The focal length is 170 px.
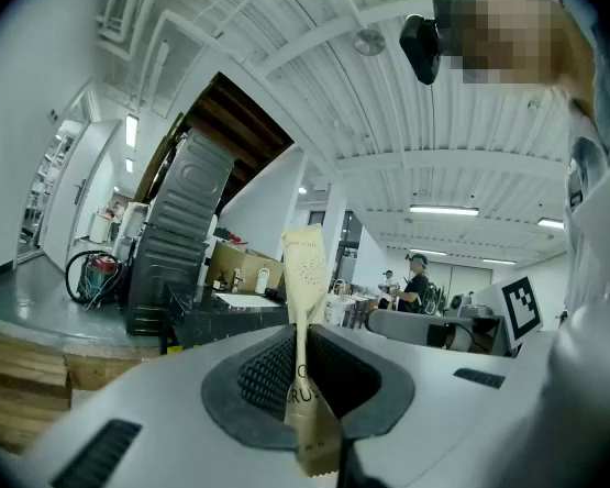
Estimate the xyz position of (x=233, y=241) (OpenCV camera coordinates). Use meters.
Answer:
(-0.707, -0.029, 1.567)

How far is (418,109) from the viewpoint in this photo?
1287 mm

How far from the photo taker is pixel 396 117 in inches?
50.36

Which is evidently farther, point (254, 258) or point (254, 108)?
point (254, 108)

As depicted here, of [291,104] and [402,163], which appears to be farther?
[402,163]

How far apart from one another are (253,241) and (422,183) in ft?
9.616

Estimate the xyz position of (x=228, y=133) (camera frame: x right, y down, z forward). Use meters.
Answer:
(-0.990, -1.449, 1.820)

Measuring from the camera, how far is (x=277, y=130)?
1.990 m

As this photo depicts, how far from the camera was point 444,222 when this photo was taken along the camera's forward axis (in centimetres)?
338.1

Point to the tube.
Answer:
(305, 281)

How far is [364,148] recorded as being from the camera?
2162 millimetres

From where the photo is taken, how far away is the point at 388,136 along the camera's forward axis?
1814 millimetres

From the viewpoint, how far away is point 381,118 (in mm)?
1569

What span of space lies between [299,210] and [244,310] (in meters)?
4.892

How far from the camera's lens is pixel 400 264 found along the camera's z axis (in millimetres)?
5052

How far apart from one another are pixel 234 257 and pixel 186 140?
3.462 ft

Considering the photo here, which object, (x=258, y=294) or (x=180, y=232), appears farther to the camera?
(x=258, y=294)

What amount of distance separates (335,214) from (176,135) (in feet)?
8.301
